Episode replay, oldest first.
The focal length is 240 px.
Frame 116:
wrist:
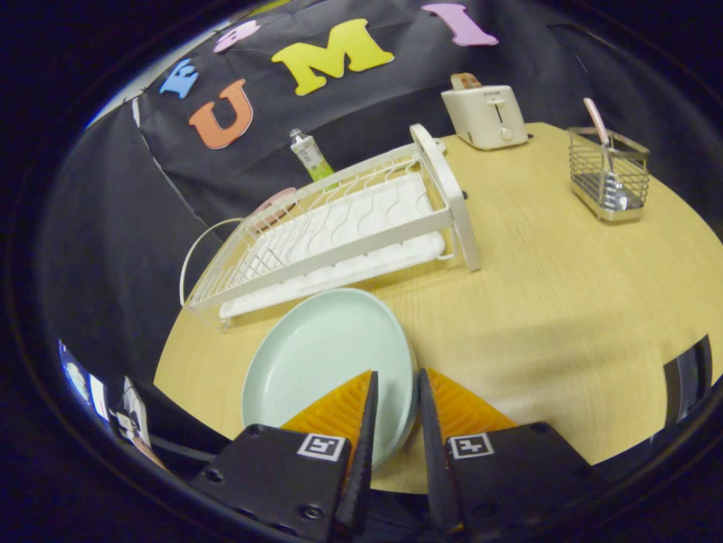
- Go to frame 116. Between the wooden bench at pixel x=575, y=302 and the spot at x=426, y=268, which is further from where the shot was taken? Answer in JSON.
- {"value": "spot at x=426, y=268"}
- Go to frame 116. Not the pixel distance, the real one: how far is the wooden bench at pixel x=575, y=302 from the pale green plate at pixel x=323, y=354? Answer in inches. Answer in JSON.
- {"value_in": 9.1}
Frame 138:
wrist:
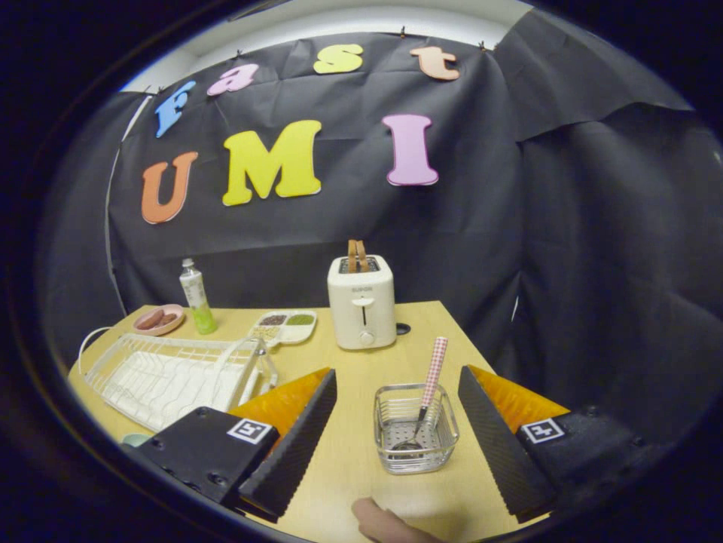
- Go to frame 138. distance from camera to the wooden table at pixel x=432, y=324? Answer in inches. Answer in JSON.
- {"value_in": 22.3}
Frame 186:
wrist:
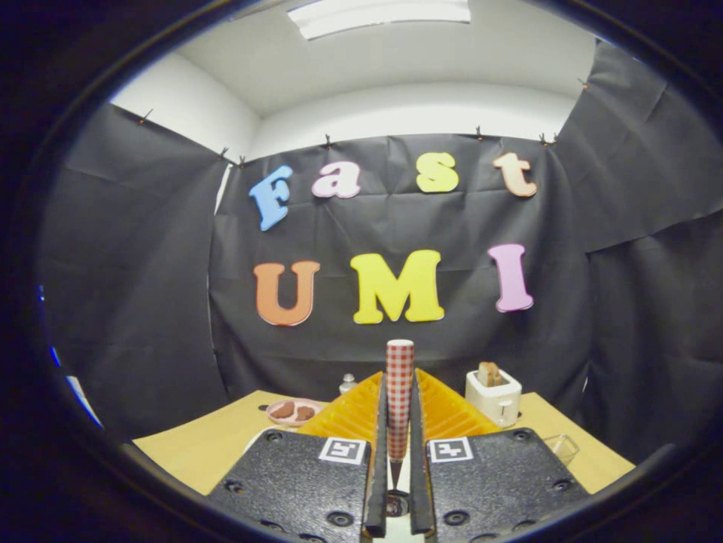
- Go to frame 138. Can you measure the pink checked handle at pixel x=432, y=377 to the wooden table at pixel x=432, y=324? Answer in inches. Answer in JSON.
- {"value_in": 15.4}
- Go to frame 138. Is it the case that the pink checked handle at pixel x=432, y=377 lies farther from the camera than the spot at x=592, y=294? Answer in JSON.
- {"value": false}
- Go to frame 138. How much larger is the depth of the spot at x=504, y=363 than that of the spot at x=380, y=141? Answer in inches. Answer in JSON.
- {"value_in": 8.5}
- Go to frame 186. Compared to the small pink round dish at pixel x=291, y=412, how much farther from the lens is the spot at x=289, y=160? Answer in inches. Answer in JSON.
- {"value_in": 15.4}
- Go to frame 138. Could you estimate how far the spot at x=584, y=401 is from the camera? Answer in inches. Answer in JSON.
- {"value_in": 13.9}
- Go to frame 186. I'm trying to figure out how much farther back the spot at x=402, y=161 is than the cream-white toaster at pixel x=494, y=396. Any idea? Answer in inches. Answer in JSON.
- {"value_in": 20.0}
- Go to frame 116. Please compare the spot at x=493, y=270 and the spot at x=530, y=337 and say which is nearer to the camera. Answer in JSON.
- {"value": "spot at x=530, y=337"}
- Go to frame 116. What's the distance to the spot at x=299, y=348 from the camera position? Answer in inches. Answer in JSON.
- {"value_in": 9.4}
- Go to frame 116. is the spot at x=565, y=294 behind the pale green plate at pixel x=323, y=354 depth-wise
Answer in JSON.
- {"value": false}
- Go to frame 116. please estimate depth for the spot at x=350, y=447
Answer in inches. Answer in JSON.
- {"value_in": 2.6}
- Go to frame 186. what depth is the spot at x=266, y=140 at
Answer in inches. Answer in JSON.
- {"value_in": 52.9}
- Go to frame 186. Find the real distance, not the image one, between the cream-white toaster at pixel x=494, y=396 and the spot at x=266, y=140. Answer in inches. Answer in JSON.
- {"value_in": 76.3}
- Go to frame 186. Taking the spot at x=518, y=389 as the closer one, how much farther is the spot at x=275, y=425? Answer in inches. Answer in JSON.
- {"value_in": 5.5}
